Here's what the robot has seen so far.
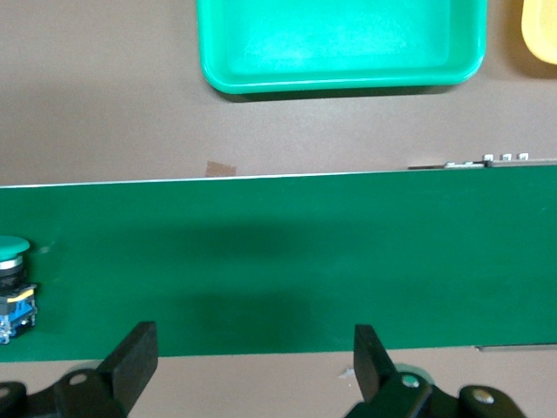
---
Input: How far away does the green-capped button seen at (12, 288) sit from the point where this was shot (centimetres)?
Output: 26.5 centimeters.
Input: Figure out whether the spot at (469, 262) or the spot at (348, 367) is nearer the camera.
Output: The spot at (469, 262).
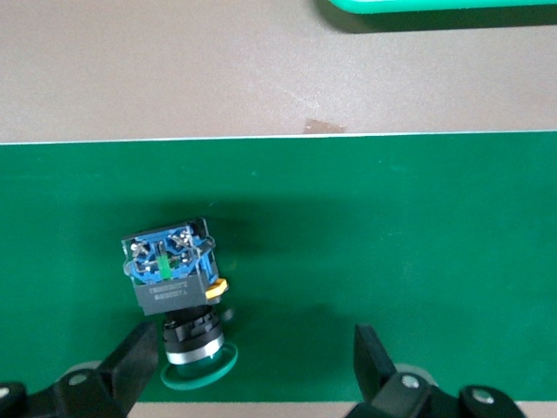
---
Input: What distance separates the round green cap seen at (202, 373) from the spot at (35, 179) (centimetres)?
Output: 13.2 centimeters.
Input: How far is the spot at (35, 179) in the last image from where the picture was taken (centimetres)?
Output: 17.5 centimeters.
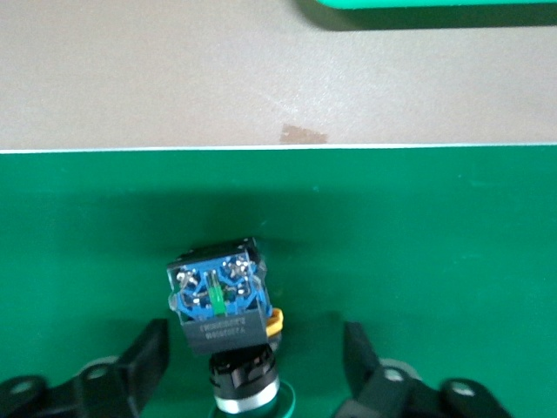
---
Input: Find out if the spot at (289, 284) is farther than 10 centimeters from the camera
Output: Yes.
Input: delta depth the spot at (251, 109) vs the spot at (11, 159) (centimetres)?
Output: 6.4 centimeters.
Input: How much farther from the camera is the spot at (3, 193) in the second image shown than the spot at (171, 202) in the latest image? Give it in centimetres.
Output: 2.6 centimeters.
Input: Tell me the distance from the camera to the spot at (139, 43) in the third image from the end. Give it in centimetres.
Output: 31.8 centimeters.
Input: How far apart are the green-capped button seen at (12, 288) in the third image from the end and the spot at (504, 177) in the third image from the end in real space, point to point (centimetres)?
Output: 39.9 centimeters.
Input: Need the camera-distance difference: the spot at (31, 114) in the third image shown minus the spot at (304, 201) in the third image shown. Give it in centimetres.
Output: 6.2 centimeters.
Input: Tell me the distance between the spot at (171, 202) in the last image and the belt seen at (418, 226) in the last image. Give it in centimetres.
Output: 11.1 centimeters.
